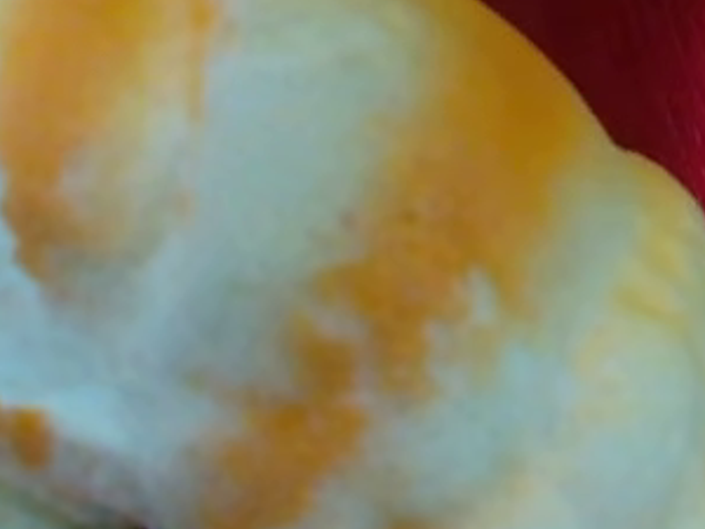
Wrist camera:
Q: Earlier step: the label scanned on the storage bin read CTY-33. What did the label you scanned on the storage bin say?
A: CTY-33
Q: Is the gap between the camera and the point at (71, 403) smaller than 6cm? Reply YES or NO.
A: NO
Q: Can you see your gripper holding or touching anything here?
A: No, none of my gripper can be clearly seen in this view, so I can't see it holding or touching anything.
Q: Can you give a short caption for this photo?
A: A blurry close-up of a pale, rounded surface with orange patches against a dark red background.
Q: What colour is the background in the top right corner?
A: Dark red
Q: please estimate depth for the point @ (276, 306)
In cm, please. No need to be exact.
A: about 9cm
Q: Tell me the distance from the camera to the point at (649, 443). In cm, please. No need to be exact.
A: about 9cm
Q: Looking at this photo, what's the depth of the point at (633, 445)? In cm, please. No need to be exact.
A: about 9cm
